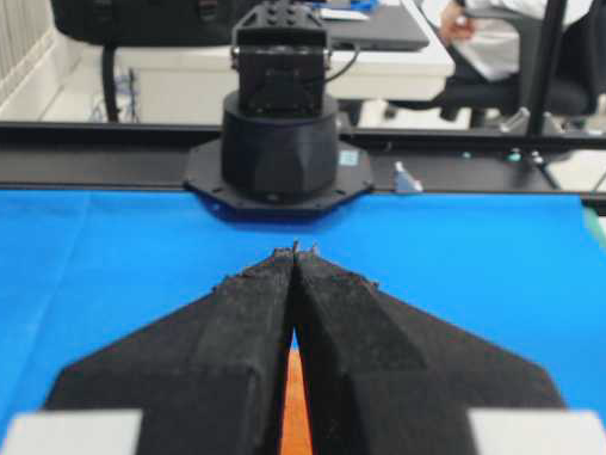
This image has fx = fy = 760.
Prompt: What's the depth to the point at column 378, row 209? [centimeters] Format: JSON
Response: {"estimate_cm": 80.8}

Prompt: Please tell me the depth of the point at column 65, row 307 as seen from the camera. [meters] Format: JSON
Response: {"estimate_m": 0.637}

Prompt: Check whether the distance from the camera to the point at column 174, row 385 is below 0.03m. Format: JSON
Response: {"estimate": false}

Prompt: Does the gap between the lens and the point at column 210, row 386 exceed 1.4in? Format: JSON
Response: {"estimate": true}

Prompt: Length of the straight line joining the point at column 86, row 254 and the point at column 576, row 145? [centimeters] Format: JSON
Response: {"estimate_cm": 62.0}

